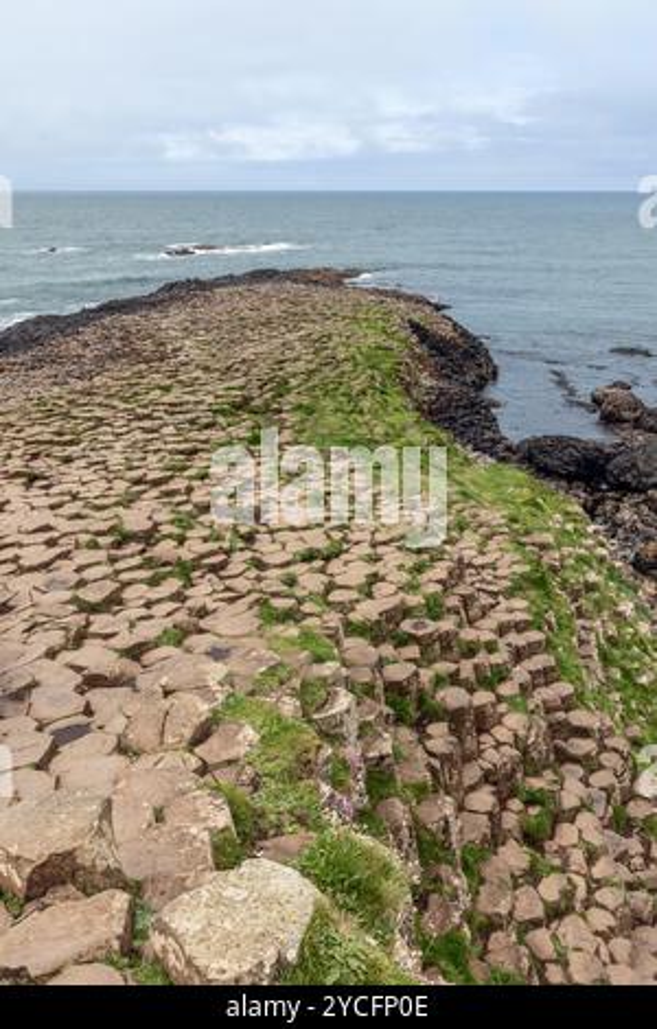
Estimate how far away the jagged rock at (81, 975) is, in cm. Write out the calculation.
Opposite edges: (46, 982), (126, 982)
Physical span ≈ 34.1 cm
Apparent span = 126 − 46 = 80 px
Focal length ≈ 900 px
Depth = focal length × physical span / apparent span = 900 × 34.1 / 80 = 383.6 cm
